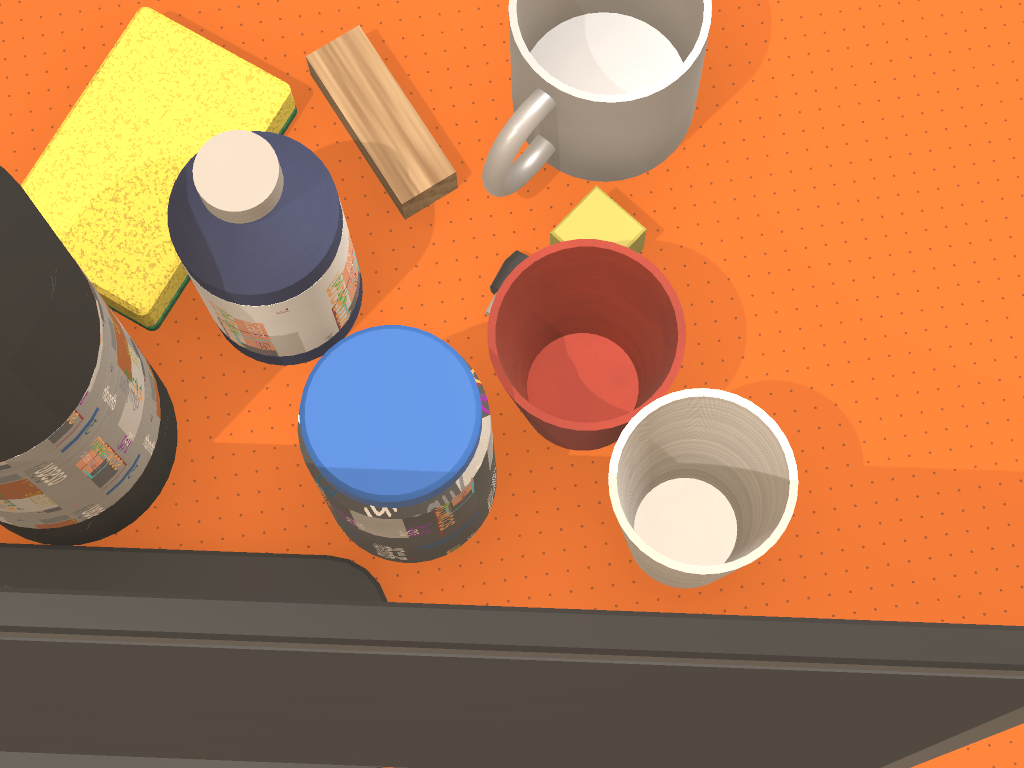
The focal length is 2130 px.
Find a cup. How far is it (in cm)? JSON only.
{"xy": [701, 485], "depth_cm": 85.4}
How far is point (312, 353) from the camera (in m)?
0.864
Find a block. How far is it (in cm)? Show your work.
Location: (382, 122)
Endpoints: (330, 42), (434, 201)
Size in the image = √((434 - 330)² + (201 - 42)²) = 190 px
Physical size ≈ 8.0 cm
Depth = focal length × physical size / size in the image = 2130 × 8.0 / 190 = 89.7 cm
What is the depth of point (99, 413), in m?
0.736
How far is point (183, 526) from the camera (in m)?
0.857
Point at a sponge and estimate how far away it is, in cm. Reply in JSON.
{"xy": [143, 154], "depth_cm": 86.7}
